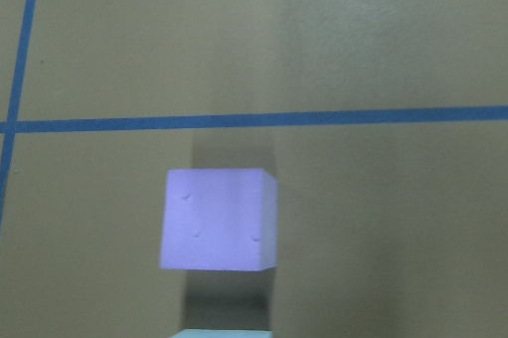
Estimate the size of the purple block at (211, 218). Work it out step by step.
Actual span ≈ 7.3 cm
Edges: (164, 218), (275, 220)
Span in pixels = √((275 - 164)² + (220 - 218)²) = 111 px
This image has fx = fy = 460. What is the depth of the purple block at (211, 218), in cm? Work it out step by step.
Depth = focal length · actual span / span in pixels = 460 · 7.3 / 111 = 30.3 cm
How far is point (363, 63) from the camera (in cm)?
34.5
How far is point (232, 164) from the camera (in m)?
0.346
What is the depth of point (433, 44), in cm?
33.9
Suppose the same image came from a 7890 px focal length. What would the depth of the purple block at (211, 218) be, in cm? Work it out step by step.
Depth = focal length · actual span / span in pixels = 7890 · 7.3 / 111 = 518.9 cm
